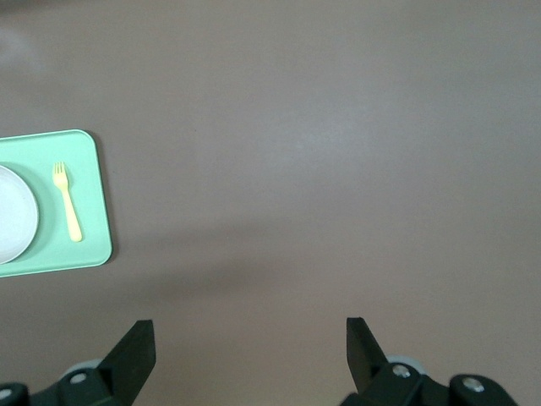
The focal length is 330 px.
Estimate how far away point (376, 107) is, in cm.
62.4
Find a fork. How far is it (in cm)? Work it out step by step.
Position in the image: (59, 169)
Endpoints: (56, 162), (75, 241)
Apparent size = sqrt((75 - 56)**2 + (241 - 162)**2) = 81 px
Real size ~ 15.7 cm
Depth = focal length * real size / apparent size = 330 * 15.7 / 81 = 64.0 cm
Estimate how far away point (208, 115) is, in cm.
62.4
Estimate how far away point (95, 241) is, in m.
0.641
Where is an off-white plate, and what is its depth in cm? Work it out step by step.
Position in the image: (18, 202)
Endpoints: (19, 177), (19, 255)
Apparent size = 255 - 177 = 78 px
Real size ~ 15.3 cm
Depth = focal length * real size / apparent size = 330 * 15.3 / 78 = 64.7 cm
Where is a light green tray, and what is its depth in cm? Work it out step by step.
Position in the image: (30, 156)
Endpoints: (41, 134), (56, 270)
Apparent size = sqrt((56 - 41)**2 + (270 - 134)**2) = 137 px
Real size ~ 26.8 cm
Depth = focal length * real size / apparent size = 330 * 26.8 / 137 = 64.6 cm
